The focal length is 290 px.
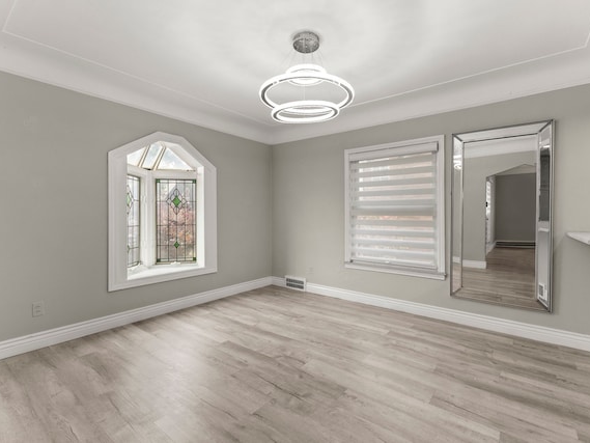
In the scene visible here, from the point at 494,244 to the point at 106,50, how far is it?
4.37 metres

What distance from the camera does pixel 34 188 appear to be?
280 cm

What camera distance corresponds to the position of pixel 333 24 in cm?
219

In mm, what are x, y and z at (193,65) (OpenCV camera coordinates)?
(-999, -1540, 2885)

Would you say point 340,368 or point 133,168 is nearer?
point 340,368

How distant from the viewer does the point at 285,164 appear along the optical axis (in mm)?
4991

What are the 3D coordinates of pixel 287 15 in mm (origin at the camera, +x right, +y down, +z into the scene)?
(-48, -1511, 2106)

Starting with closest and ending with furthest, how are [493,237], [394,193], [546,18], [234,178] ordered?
1. [546,18]
2. [493,237]
3. [394,193]
4. [234,178]

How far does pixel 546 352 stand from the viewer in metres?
2.58

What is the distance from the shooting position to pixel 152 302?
3678mm

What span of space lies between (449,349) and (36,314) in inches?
154

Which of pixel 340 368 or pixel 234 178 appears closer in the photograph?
pixel 340 368

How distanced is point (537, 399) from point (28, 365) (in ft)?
12.9

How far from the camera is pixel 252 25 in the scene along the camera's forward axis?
224 centimetres

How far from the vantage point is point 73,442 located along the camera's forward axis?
1639 mm

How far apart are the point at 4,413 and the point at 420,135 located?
449 cm

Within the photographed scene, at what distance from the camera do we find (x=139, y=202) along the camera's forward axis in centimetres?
432

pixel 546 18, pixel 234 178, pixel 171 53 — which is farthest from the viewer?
pixel 234 178

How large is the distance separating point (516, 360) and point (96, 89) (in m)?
4.89

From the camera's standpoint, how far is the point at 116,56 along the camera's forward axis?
9.01ft

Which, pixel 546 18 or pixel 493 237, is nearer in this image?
pixel 546 18

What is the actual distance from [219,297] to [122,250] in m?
1.53

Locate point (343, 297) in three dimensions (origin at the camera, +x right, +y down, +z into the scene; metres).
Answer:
(0.74, 1.14, 4.29)
